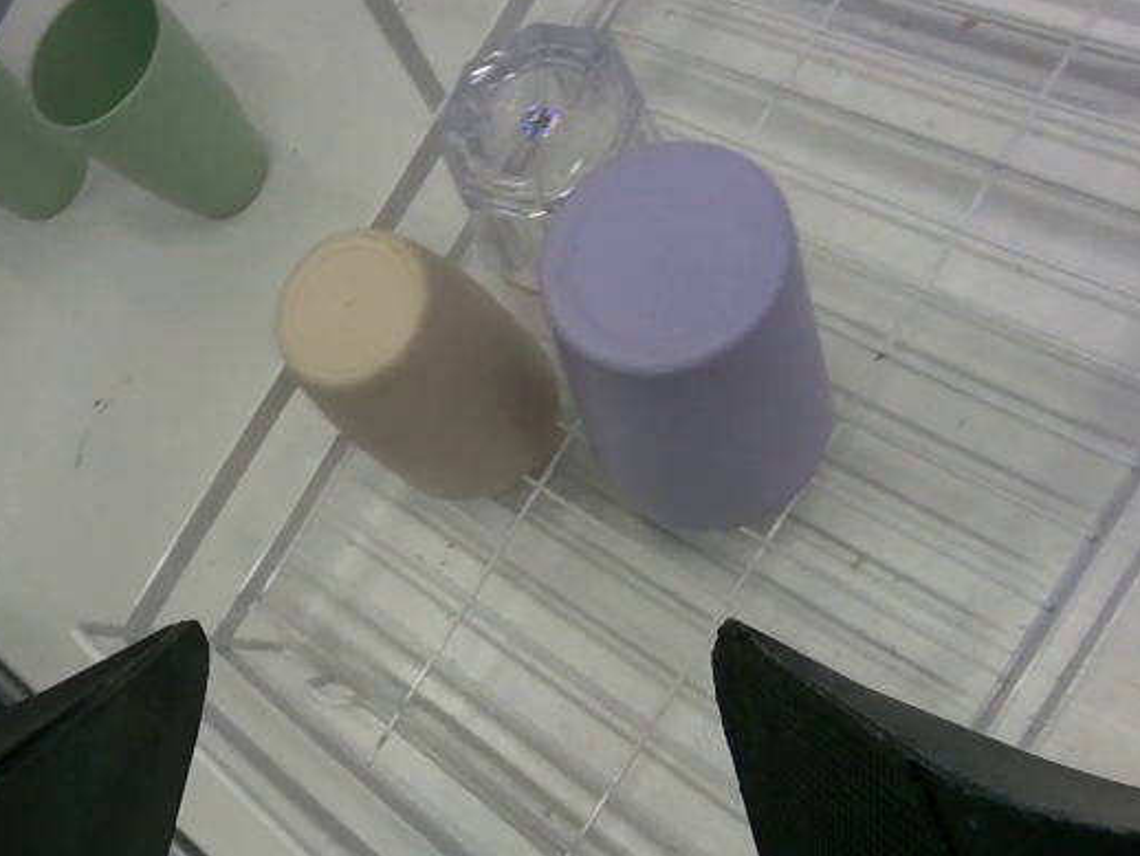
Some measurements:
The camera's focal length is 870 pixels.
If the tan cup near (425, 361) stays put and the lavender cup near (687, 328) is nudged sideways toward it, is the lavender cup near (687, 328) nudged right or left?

left

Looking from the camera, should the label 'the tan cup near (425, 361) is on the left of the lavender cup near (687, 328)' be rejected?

no

